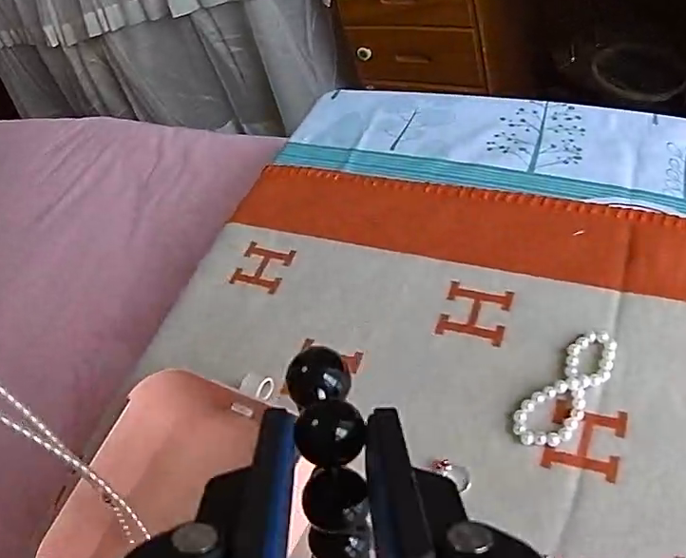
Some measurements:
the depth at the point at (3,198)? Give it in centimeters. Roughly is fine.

94 cm.

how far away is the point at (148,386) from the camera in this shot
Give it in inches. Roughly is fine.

14 in.

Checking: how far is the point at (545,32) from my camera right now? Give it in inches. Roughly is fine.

50 in.

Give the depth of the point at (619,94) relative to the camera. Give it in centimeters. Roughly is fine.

112 cm.

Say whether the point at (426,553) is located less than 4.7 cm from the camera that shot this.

Nope.

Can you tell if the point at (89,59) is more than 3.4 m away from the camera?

Nope.

